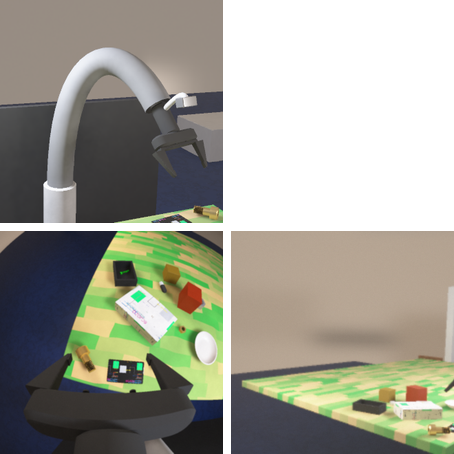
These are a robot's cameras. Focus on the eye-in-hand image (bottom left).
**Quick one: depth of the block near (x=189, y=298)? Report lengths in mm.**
The camera is 260 mm from the block near (x=189, y=298).

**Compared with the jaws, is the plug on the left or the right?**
Confirmed: right.

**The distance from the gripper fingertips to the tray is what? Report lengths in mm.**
320 mm.

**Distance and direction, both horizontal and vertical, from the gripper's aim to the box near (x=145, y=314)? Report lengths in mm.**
Roughly 87 mm to the right and 26 mm up.

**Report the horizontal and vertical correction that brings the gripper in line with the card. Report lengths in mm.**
Move the gripper 37 mm to the right and 96 mm down.

